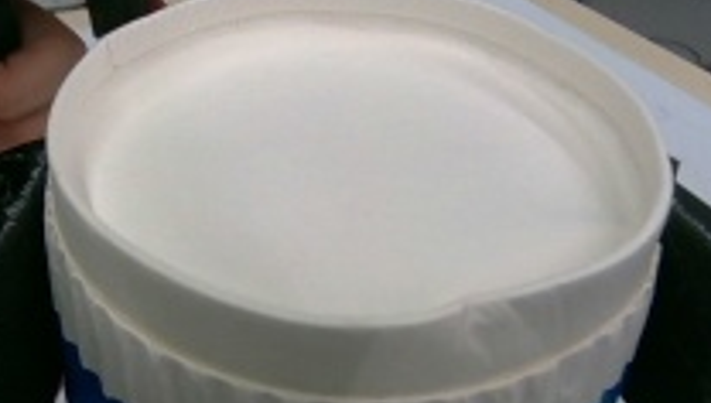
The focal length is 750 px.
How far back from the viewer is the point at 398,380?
0.202ft

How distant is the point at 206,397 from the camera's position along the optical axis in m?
0.063

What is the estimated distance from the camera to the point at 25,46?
214 mm

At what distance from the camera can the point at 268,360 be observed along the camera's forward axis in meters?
0.061

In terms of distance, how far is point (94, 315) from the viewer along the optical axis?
68mm

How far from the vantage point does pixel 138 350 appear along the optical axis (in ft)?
0.210

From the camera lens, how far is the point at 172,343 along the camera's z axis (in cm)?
6.3

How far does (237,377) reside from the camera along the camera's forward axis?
0.062 metres
